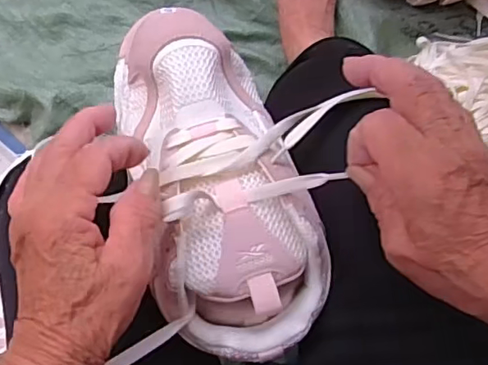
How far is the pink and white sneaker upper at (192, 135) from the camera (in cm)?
34.6
